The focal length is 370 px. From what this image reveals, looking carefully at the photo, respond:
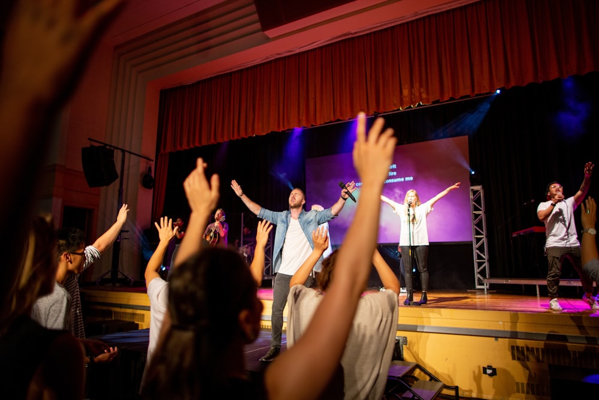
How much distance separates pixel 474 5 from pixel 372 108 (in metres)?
2.33

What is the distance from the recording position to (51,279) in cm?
118

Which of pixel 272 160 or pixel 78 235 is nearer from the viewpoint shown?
pixel 78 235

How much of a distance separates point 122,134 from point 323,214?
697 cm

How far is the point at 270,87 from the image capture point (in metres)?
8.23

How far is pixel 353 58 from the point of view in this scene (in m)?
7.30

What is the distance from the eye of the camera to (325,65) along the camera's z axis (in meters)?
7.57

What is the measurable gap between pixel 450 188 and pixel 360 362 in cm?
465

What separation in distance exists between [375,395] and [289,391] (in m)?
1.21

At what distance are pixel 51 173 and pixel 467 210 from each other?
352 inches

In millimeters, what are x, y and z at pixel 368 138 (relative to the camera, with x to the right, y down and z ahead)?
(199, -175, 1075)

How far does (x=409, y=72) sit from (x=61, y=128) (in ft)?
24.9

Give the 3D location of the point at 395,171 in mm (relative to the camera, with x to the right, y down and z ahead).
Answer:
(2157, -632, 8406)

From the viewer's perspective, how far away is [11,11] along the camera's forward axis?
0.53 m

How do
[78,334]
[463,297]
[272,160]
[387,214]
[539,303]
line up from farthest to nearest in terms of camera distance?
[272,160] → [387,214] → [463,297] → [539,303] → [78,334]

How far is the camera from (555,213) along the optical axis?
15.7ft

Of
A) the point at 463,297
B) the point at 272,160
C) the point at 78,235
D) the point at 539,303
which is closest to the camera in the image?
the point at 78,235

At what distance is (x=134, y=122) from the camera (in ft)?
31.3

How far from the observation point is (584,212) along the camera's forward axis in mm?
5168

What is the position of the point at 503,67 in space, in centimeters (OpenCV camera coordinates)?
(321, -208, 589)

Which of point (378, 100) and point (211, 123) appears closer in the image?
point (378, 100)

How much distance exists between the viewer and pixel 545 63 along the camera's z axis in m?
5.67

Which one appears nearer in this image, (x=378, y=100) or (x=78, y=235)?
(x=78, y=235)
